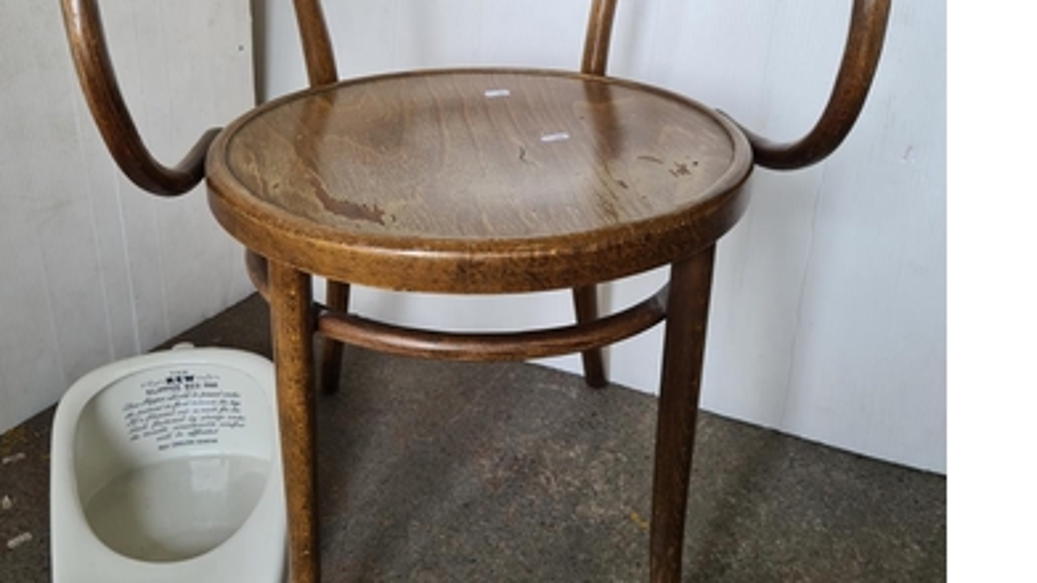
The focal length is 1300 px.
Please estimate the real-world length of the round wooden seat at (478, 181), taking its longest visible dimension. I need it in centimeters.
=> That's around 40.6 cm.
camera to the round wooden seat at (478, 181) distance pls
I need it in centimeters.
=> The round wooden seat at (478, 181) sits about 97.4 cm away.
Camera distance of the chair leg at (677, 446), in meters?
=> It's about 1.054 m away.
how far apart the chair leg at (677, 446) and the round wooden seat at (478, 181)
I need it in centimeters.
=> It comes to 28.1 cm.
